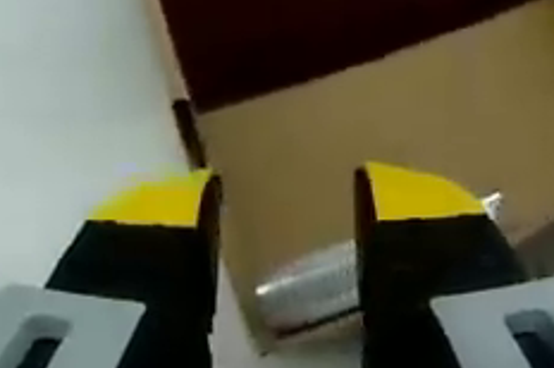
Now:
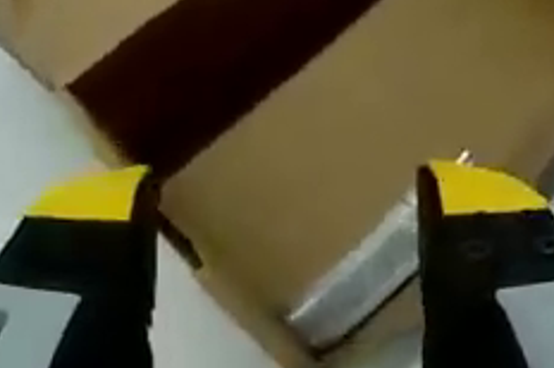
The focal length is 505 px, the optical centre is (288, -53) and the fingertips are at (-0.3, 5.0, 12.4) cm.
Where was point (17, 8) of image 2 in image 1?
out of view
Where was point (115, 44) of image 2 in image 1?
out of view
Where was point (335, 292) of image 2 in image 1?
[307, 282]
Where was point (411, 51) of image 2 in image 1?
[475, 83]
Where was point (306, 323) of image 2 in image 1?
[270, 300]
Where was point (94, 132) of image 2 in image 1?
[163, 36]
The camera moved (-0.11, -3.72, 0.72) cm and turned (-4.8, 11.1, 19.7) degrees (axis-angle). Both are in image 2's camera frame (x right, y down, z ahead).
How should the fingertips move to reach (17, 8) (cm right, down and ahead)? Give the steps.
Match in image 1: out of view, so can't triangulate
Estimated depth ≈ 26.1 cm
Right of the camera ≈ -15.7 cm
Down from the camera ≈ 3.5 cm
Offset = (right, down, depth) - fingertips = (-15.7, 3.5, 26.1) - (-0.3, 5.0, 12.4) = (-15.4, -1.5, 13.7) cm
Between the fingers? no
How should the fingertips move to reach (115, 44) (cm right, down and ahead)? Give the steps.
Match in image 1: out of view, so can't triangulate
Estimated depth ≈ 19.3 cm
Right of the camera ≈ -7.0 cm
Down from the camera ≈ 3.9 cm
Offset = (right, down, depth) - fingertips = (-7.0, 3.9, 19.3) - (-0.3, 5.0, 12.4) = (-6.7, -1.1, 6.9) cm
Between the fingers? no
